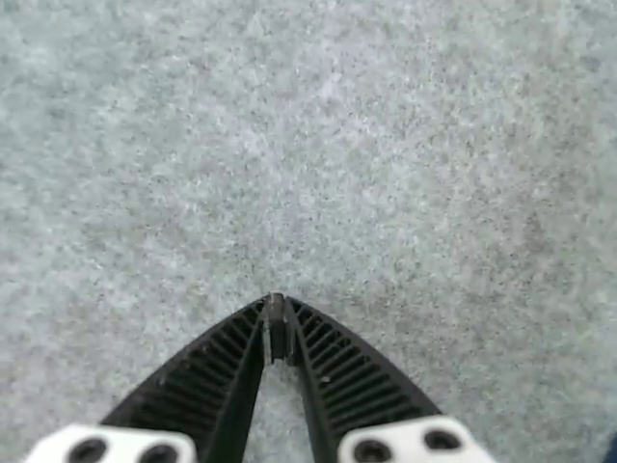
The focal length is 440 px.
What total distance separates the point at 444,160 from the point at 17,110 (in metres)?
0.12

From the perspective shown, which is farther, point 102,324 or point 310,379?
point 102,324

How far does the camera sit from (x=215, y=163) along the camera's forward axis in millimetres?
127

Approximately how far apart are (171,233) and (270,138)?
4.0cm

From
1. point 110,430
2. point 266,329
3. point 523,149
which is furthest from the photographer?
point 523,149

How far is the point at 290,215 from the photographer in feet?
0.42

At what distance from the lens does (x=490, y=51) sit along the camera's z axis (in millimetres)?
132

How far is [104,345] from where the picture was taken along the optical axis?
4.94 inches

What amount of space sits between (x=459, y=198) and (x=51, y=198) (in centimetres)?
11.8

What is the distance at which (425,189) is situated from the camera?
0.13m

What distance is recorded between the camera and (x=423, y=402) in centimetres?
8.2

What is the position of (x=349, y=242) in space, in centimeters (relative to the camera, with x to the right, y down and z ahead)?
(1.5, 0.5, 12.8)

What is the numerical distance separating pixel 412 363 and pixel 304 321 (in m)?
0.04

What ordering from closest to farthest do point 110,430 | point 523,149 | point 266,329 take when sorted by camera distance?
point 110,430, point 266,329, point 523,149

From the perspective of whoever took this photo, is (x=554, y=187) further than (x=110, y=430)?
Yes

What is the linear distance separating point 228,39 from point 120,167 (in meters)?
0.05

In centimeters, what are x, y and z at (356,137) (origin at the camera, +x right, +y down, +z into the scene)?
(1.7, -2.6, 12.9)

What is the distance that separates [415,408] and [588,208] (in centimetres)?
9.1

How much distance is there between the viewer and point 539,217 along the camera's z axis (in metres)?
0.13

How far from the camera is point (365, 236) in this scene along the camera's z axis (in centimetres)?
12.9

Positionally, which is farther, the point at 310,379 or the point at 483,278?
the point at 483,278

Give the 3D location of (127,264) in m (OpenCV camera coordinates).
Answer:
(-0.049, 0.011, 0.126)

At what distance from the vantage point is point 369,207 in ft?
0.42
